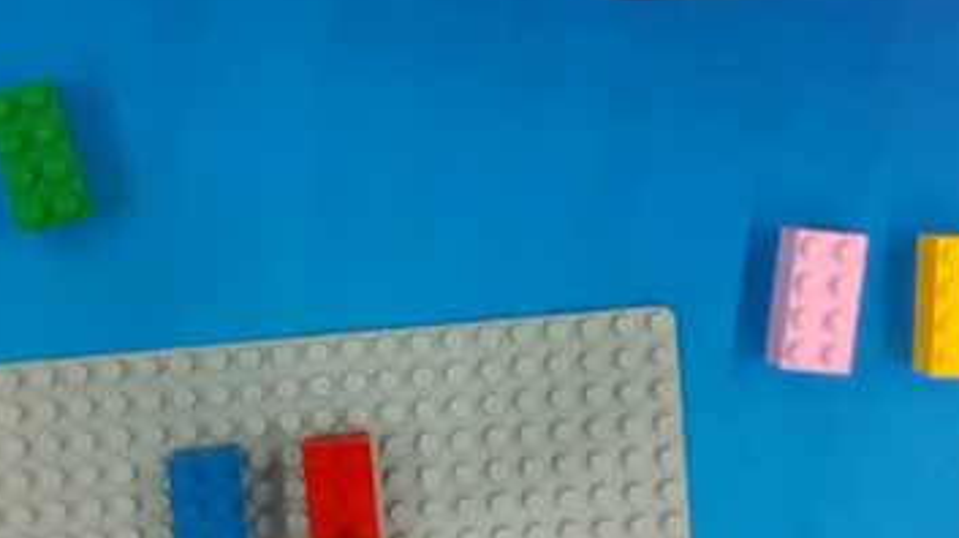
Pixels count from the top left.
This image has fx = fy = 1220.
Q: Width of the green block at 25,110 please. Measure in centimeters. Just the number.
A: 1.7
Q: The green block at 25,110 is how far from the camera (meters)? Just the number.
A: 0.274
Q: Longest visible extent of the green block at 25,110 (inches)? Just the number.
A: 1.2
